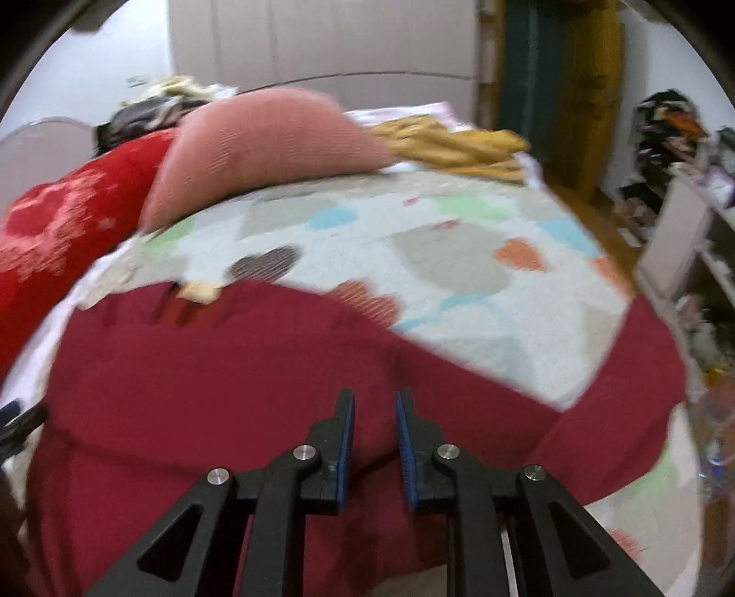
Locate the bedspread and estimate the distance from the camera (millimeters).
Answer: <460, 257>, 250 millimetres
